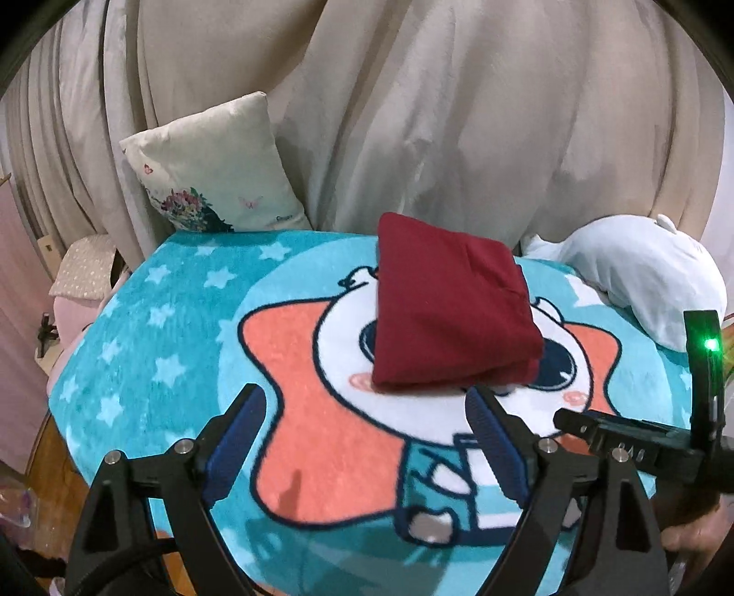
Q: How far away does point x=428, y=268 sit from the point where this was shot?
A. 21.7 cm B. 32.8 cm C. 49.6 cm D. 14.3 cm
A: B. 32.8 cm
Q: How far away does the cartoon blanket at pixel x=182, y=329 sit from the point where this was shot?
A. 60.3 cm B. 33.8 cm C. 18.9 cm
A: B. 33.8 cm
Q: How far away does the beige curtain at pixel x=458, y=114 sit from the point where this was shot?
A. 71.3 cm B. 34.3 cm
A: B. 34.3 cm
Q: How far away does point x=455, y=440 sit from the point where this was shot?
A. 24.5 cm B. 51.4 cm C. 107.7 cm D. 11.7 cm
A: A. 24.5 cm
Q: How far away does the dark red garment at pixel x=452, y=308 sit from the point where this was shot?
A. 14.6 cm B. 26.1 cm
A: B. 26.1 cm
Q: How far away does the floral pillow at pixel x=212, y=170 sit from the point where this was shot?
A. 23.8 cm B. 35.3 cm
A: B. 35.3 cm
